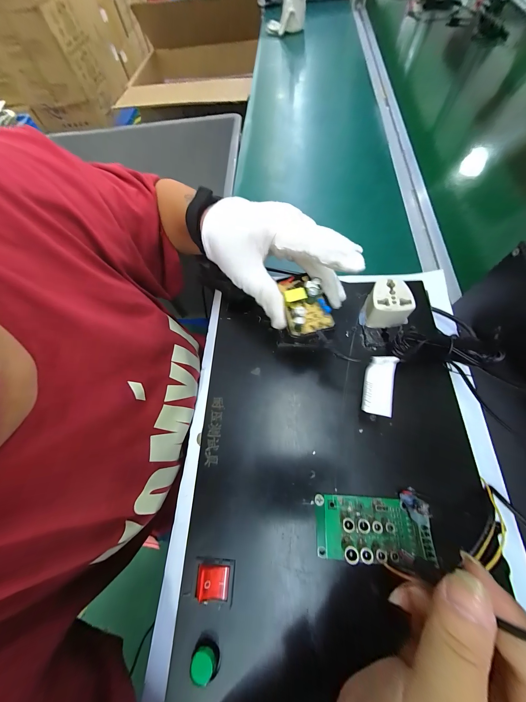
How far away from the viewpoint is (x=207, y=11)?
1.010 m

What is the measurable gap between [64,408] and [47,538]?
8.2 cm

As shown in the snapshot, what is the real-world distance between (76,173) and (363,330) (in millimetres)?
290

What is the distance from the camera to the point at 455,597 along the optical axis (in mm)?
102

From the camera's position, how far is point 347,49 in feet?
2.201

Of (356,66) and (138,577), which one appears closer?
(356,66)

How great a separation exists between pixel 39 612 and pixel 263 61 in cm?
123.8

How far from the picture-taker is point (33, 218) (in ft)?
0.544

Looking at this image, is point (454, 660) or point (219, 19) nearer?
point (454, 660)

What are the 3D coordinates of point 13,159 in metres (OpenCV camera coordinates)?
(-0.171, -0.131, 0.164)

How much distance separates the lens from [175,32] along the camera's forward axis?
3.640 ft

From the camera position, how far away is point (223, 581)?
0.175 meters

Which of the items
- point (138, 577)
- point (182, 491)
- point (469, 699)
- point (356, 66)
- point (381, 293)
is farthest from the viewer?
point (138, 577)

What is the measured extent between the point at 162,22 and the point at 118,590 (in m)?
2.217

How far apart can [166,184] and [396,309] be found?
313 millimetres

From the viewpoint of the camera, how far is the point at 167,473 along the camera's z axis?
23.7cm

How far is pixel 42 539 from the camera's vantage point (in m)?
0.153

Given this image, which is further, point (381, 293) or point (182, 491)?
point (182, 491)

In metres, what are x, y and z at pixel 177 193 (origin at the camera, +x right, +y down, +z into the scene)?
(-0.111, -0.205, 0.311)

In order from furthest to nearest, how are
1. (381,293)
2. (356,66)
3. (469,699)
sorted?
(356,66) > (381,293) > (469,699)

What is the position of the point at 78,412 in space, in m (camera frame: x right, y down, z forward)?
(-0.138, 0.046, 0.178)

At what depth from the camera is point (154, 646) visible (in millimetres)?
191

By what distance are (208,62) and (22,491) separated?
1.890 metres
